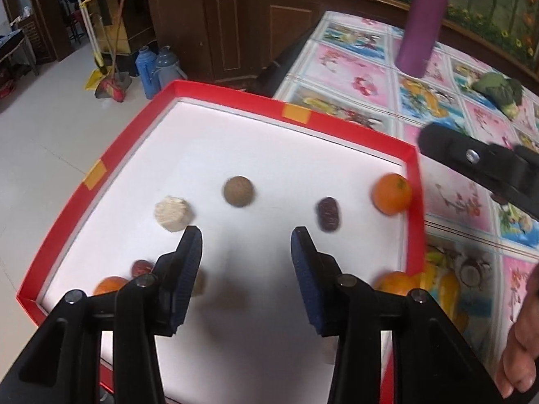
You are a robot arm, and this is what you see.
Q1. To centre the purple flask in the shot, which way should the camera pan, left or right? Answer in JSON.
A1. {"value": "right"}

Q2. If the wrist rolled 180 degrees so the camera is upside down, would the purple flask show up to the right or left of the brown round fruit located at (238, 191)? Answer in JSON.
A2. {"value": "left"}

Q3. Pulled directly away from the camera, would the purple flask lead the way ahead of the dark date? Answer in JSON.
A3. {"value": "yes"}

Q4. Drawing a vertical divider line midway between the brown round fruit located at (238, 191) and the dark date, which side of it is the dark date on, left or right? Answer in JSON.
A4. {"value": "right"}

